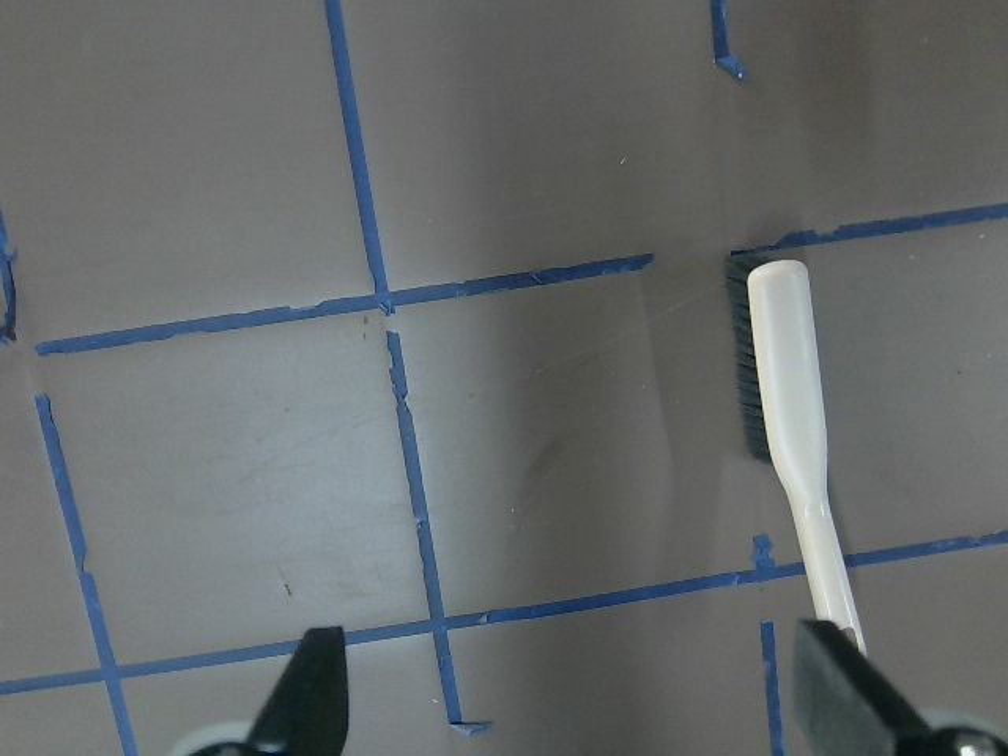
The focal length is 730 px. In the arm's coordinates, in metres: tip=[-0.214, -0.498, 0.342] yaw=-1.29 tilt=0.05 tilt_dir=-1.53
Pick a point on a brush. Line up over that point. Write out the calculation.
Brush: at (767, 292)
Spot straight below the gripper: (506, 401)
Offset right in the picture ≈ 0.164 m
Offset up in the picture ≈ 0.071 m
Picture right, in the arm's axes = (cos(yaw), sin(yaw)) = (cos(-1.29), sin(-1.29)) = (0.277, -0.961)
Picture up, in the arm's axes = (-sin(yaw), cos(yaw)) = (0.961, 0.277)
Move = offset right · picture right + offset up · picture up = 0.164 · (0.277, -0.961) + 0.071 · (0.961, 0.277) = (0.114, -0.138) m
New position = tip + move = (-0.214, -0.498) + (0.114, -0.138) = (-0.100, -0.636) m
Distance to move = √(0.114² + (-0.138)²) = 0.179 m
Lined up before the move (within 0.02 m)? 0.179 ≥ 0.02, so no
